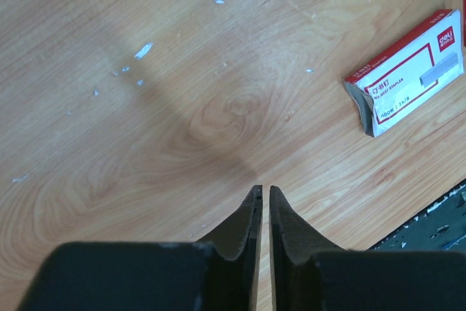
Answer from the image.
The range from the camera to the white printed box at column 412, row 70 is 15.2 cm.
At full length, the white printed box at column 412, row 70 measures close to 6.7 cm.
